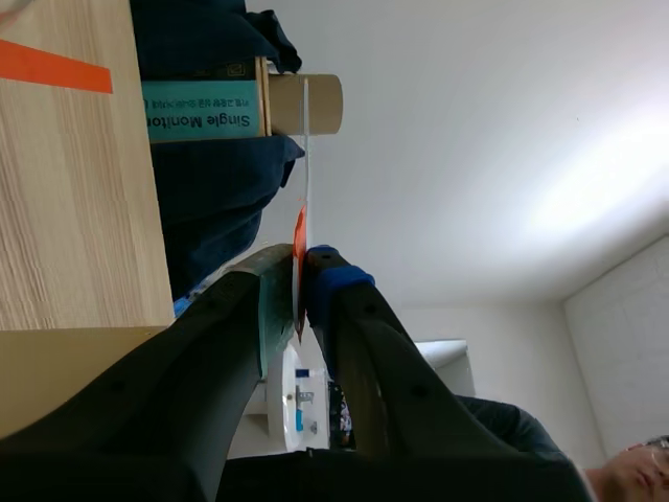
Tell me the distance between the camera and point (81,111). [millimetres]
288 millimetres.
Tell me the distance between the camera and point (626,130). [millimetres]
1163 millimetres.
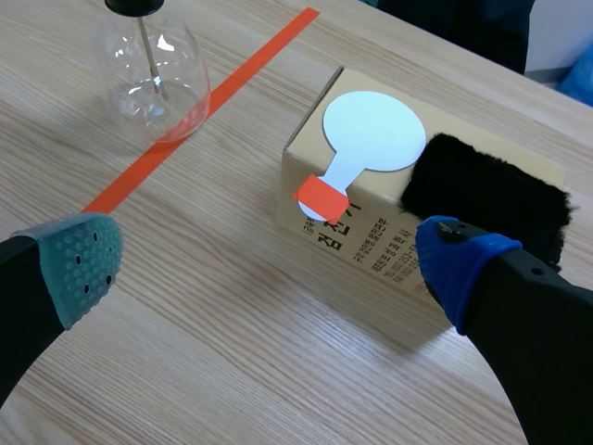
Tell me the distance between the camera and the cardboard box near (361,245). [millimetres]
267 millimetres.
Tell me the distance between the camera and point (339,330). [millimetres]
280 millimetres.
